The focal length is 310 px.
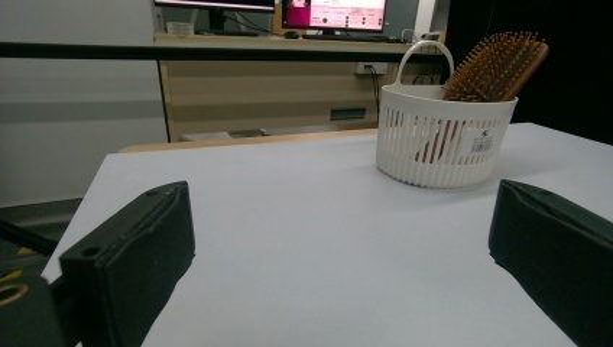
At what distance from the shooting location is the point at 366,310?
198 millimetres

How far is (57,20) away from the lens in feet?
3.536

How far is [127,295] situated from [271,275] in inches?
6.63

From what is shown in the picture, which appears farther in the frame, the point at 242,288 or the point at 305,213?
the point at 305,213

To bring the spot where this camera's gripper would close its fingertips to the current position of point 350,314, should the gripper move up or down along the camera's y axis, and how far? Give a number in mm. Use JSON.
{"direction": "down", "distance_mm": 80}

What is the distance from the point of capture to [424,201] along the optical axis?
1.091ft

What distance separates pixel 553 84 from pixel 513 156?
75.7 cm

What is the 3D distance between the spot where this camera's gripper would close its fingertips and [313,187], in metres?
0.239

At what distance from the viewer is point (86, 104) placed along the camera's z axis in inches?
47.62

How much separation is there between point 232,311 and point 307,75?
146.3 cm

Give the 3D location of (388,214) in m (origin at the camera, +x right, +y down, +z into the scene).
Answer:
(0.079, 0.040, 0.305)

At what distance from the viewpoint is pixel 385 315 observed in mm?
195

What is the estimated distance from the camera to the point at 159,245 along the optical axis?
0.241ft

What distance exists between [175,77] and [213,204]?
3.912 ft

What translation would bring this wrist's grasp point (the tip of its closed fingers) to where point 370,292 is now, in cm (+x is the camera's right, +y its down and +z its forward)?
(3.3, 7.3, 9.8)

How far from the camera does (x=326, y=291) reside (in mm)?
211

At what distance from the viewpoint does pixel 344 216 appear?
300 millimetres

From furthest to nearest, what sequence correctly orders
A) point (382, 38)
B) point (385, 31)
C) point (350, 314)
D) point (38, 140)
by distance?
point (385, 31) → point (382, 38) → point (38, 140) → point (350, 314)

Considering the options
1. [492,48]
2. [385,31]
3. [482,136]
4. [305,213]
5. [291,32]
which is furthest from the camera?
[385,31]

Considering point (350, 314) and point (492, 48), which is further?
point (492, 48)

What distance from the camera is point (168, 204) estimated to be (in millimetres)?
79

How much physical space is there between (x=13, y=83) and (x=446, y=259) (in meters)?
1.477

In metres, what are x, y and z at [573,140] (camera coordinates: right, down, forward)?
(0.483, -0.059, 0.564)

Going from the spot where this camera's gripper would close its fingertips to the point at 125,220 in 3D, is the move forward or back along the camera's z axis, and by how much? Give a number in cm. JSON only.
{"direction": "back", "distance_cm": 4.4}

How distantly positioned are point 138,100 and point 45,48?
1.349 feet

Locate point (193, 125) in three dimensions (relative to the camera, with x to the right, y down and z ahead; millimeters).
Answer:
(-521, -223, 1433)
